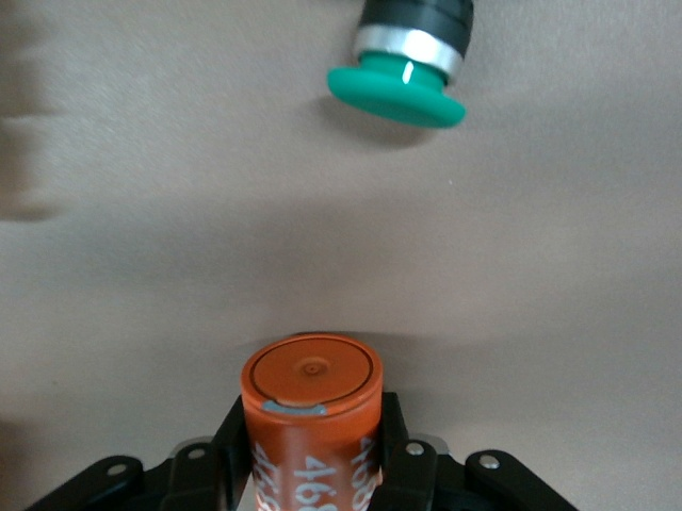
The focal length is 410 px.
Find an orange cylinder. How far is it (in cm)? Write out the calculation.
Pixel: (311, 385)
Edge pixels: (246, 422), (378, 422)
Apparent span = 378 − 246 = 132 px
Actual span ≈ 4.0 cm
Depth = focal length × actual span ÷ apparent span = 410 × 4.0 ÷ 132 = 12.4 cm
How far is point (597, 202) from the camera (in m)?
0.137
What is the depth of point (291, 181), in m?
0.138
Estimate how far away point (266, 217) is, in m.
0.142
